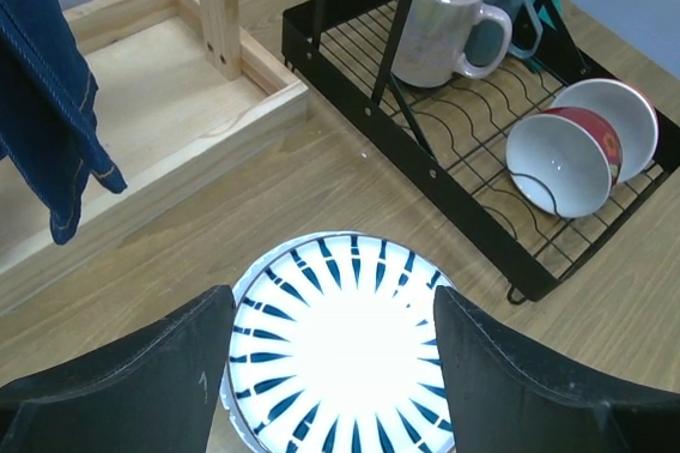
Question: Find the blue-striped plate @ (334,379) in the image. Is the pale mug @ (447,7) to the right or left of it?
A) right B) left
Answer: A) right

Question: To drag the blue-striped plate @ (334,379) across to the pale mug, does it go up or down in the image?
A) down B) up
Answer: B) up

